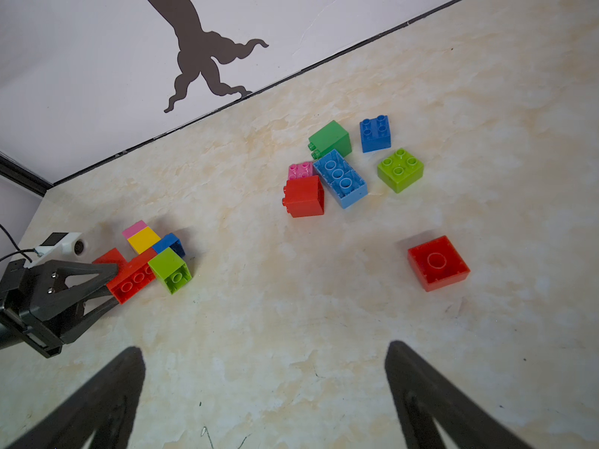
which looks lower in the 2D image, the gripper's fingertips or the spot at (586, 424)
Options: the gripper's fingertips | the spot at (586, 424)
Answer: the spot at (586, 424)
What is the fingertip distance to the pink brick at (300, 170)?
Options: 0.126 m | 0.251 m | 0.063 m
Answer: 0.251 m
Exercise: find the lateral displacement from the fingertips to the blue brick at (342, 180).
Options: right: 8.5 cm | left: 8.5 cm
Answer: right: 8.5 cm
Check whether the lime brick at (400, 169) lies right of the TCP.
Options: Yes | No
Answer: Yes
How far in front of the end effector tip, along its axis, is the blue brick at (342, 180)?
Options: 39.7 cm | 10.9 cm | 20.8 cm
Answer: 20.8 cm
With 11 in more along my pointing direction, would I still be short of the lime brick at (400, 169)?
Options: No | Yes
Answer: No
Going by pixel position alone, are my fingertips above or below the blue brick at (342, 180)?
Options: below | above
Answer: below
